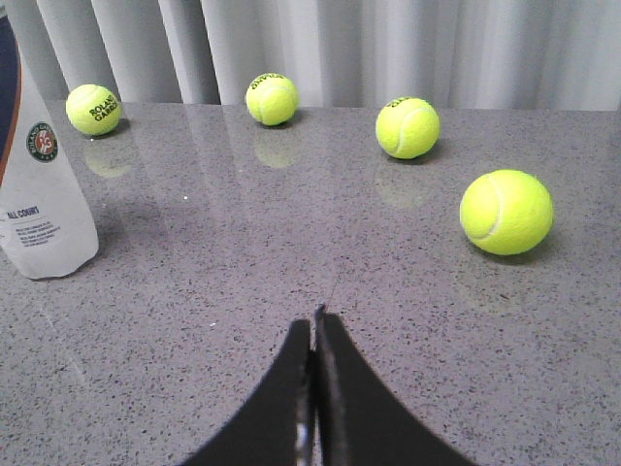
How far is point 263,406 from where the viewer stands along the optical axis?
7.7 centimetres

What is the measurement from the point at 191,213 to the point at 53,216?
0.128 metres

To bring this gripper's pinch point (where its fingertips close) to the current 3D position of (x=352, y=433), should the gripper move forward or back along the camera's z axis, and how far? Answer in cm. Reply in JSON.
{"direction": "back", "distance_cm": 4.8}

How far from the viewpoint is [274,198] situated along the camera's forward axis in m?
0.487

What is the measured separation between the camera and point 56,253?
0.397 meters

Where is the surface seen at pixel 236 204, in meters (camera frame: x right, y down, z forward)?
(-0.072, -0.018, 0.483)

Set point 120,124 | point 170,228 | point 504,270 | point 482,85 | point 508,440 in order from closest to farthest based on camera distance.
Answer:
point 508,440 < point 504,270 < point 170,228 < point 482,85 < point 120,124

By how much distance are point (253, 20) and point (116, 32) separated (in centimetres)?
21.5

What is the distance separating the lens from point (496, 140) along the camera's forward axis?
54.7cm

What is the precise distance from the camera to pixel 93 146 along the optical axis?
63.6cm

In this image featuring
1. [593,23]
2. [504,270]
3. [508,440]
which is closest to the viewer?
[508,440]

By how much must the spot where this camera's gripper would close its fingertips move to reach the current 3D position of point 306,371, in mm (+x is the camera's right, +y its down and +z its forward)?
(-3, -5, -29)

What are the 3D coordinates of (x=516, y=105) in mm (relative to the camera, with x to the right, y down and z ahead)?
(276, -154, 635)

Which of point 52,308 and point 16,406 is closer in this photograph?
point 16,406

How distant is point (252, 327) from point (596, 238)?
28.4 cm

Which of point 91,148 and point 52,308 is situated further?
point 91,148

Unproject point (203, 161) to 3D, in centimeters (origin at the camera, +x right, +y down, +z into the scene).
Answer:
(-12.5, -7.2, 57.2)

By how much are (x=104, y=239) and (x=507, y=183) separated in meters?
0.357

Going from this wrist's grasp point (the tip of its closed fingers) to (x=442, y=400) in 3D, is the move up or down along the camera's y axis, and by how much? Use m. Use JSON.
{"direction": "down", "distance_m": 0.073}

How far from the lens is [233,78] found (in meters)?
0.718

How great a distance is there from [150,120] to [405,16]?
376 millimetres

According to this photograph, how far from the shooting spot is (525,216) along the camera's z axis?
0.347 m

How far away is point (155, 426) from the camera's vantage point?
285 mm

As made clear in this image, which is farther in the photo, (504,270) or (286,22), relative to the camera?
(286,22)

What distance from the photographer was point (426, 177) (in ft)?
1.620

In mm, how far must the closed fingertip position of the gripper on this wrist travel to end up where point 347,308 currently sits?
237

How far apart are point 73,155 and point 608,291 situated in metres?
0.599
